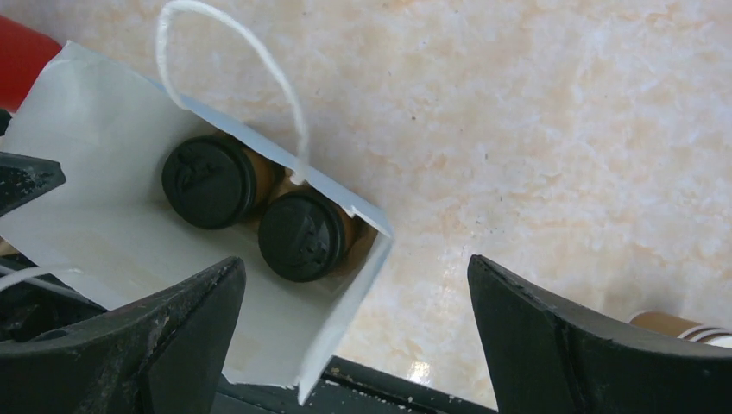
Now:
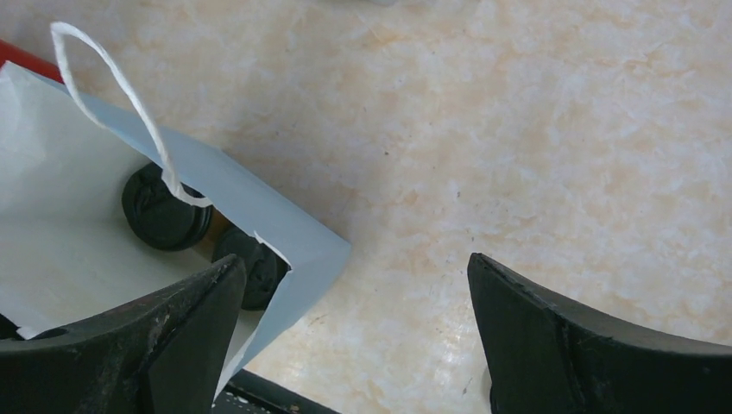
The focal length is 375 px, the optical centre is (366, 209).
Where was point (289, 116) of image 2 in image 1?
[312, 84]
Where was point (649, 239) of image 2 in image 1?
[666, 190]
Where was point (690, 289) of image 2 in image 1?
[703, 234]
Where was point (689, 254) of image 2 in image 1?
[702, 202]
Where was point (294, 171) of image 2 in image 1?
[321, 140]
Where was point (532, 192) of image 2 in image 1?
[557, 151]
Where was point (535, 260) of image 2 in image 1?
[561, 216]
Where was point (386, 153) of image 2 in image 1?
[413, 118]
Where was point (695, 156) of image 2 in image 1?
[711, 108]
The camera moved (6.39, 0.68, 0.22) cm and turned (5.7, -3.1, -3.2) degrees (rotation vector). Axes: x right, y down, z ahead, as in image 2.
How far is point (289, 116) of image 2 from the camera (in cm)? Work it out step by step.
In image 1: (312, 84)
Lens distortion: small
With the camera's turn undone = (312, 84) rotated by (-5.7, 3.1, 3.2) degrees = (340, 123)
Shift in x = 340 − 289 = 51 px
Pixels from centre = 340 − 366 = -26 px
Depth = (focal length × move right − pixels from centre × move ahead) / shift = (375 × 6.39 − (-26) × 0.22) / 51 = (2396.25 − (-5.72)) / 51 = 2401.97 / 51 = 47.1 cm
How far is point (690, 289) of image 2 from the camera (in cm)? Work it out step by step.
In image 1: (703, 234)
Lens distortion: small
With the camera's turn undone = (703, 234) rotated by (-5.7, 3.1, 3.2) degrees = (744, 295)
Shift in x = 744 − 690 = 54 px
Pixels from centre = 744 − 366 = 378 px
Depth = (focal length × move right − pixels from centre × move ahead) / shift = (375 × 6.39 − 378 × 0.22) / 54 = (2396.25 − 83.16) / 54 = 2313.09 / 54 = 42.8 cm
